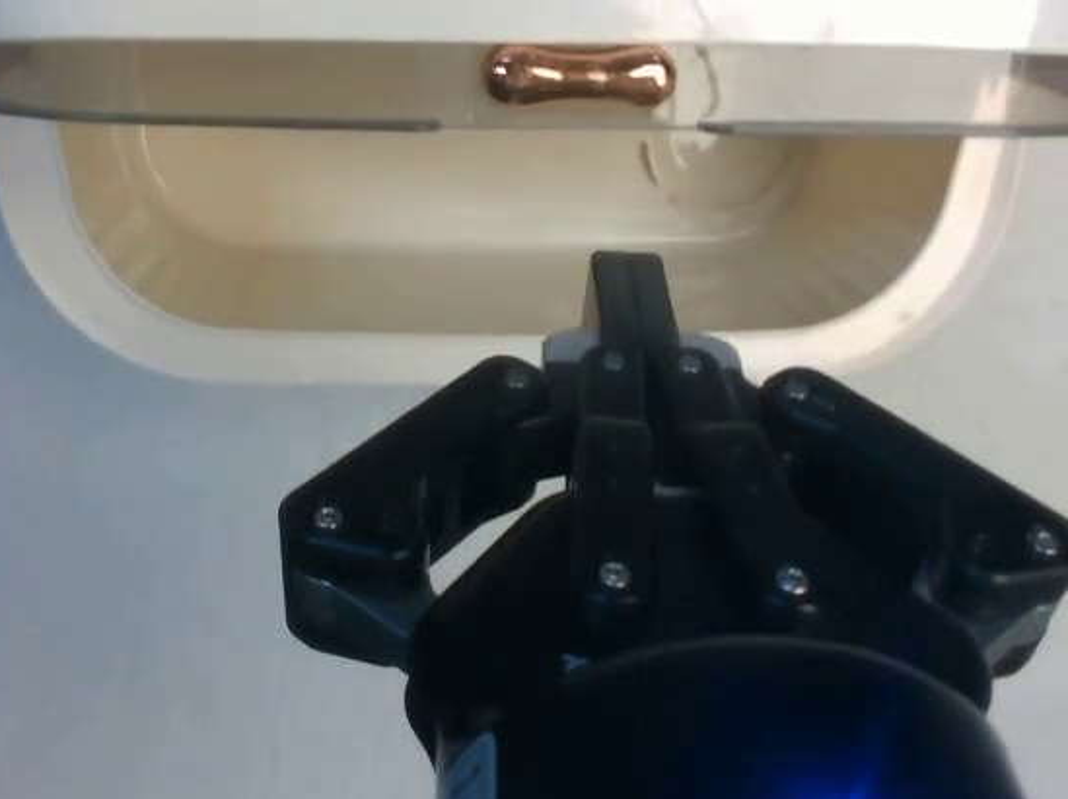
distance from camera to the small copper handle in m? A rough figure will do. Reply in plain English. It's roughly 0.27 m from the lens.
Measure the small copper handle for me, longest side. Measure in m. A rough figure will do. Reply in plain English. 0.04 m, roughly.
